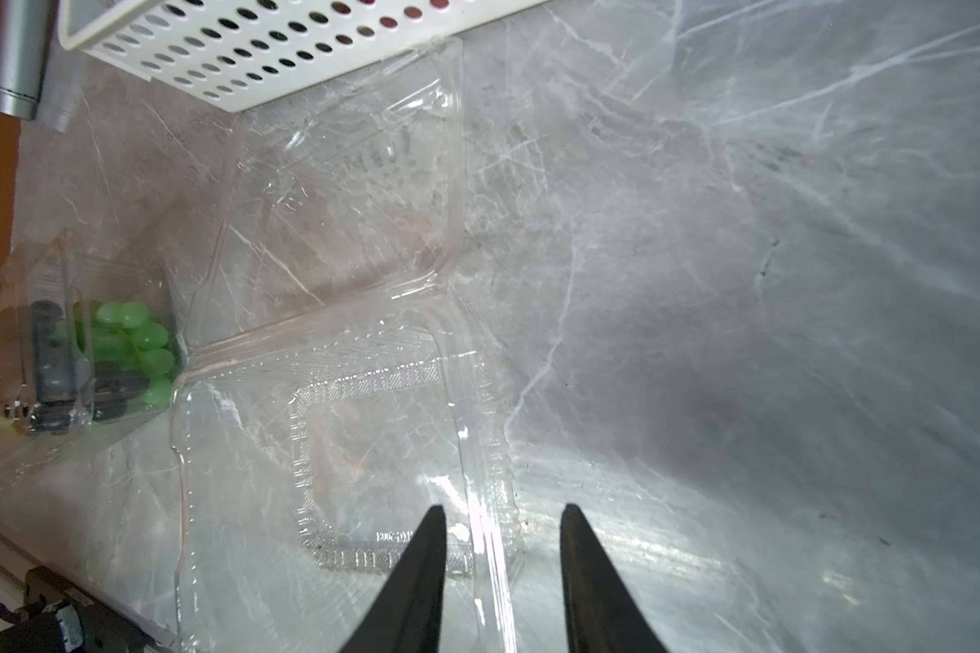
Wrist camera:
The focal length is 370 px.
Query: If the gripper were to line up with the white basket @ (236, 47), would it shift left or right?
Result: Left
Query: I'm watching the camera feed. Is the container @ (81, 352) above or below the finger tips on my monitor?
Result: Above
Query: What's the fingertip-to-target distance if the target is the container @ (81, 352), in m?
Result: 0.301 m
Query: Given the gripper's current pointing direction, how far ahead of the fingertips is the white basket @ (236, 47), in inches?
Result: 7.1 in
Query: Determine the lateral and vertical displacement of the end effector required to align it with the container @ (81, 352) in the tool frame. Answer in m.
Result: Left: 0.267 m and down: 0.037 m
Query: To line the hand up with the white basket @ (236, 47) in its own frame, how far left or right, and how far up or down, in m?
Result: Left: 0.149 m and up: 0.119 m
